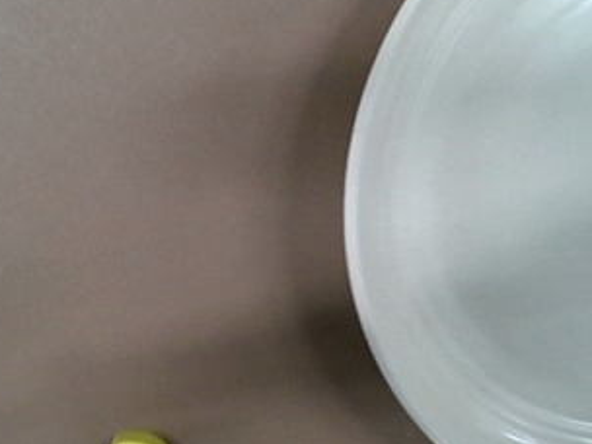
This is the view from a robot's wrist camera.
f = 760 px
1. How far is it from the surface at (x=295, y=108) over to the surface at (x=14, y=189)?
3 inches
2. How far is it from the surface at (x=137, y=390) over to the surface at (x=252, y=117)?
4 inches
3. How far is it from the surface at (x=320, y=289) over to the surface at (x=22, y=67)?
4 inches
